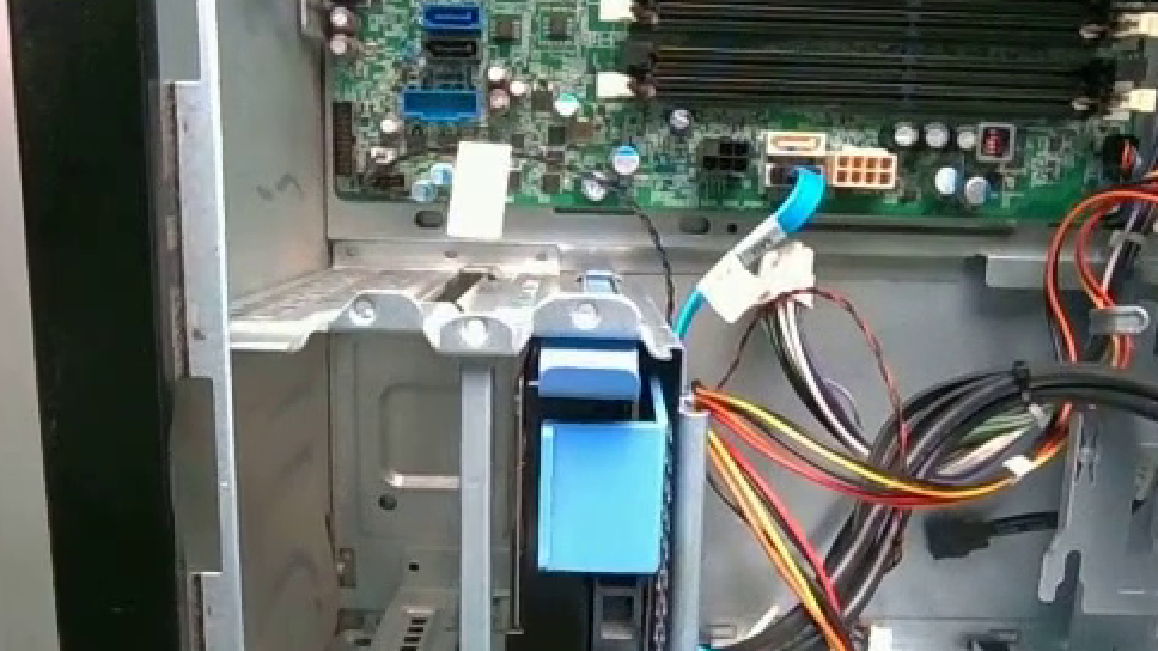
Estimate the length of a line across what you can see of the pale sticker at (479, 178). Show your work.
True size: about 2.4 cm
Endpoints: (473, 237), (484, 142)
Size in the image = sqrt((484 - 473)^2 + (237 - 142)^2) = 96 px
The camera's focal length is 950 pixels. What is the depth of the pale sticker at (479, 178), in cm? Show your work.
Depth = focal length * true size / size in the image = 950 * 2.4 / 96 = 23.8 cm
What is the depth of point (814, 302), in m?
0.31
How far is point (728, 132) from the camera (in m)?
0.28
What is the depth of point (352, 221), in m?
0.30
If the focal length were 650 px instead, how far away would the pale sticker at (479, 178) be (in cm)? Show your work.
Depth = focal length * true size / size in the image = 650 * 2.4 / 96 = 16.2 cm
